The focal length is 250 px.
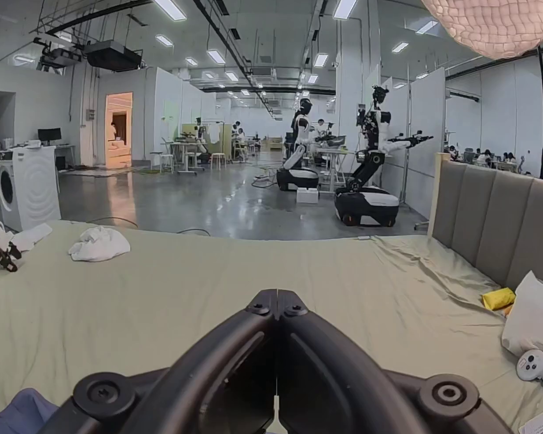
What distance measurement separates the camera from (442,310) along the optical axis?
1.729 feet

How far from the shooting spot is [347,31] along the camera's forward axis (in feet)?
15.270

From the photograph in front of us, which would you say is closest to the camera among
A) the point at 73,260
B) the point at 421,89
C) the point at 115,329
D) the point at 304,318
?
the point at 304,318

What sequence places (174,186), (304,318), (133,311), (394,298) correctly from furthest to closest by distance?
(174,186)
(394,298)
(133,311)
(304,318)

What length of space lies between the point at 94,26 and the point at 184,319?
7990 millimetres

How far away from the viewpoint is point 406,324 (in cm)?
50.5

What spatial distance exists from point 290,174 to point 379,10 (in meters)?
5.060

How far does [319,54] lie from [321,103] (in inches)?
55.52

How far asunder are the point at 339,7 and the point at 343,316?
4810 millimetres

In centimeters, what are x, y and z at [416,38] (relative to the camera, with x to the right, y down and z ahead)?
(413.4, -493.7, 501.7)

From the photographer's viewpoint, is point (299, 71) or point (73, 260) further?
point (299, 71)

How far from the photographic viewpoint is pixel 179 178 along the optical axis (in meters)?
5.018

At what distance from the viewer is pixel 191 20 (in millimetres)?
4870

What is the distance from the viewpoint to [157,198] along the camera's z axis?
3.619 m

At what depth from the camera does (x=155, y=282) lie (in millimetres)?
671

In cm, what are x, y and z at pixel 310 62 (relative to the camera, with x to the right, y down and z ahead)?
(112.6, -453.3, 633.2)

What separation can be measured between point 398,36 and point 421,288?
7.398 m

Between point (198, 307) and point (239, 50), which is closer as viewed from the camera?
point (198, 307)

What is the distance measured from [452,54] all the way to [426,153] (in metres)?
6.190

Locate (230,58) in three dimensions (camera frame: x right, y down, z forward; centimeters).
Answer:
(-129.8, -479.8, 651.3)

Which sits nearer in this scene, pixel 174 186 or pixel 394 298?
pixel 394 298

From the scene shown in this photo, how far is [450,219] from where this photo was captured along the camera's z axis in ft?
2.756

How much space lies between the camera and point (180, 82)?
254.36 inches
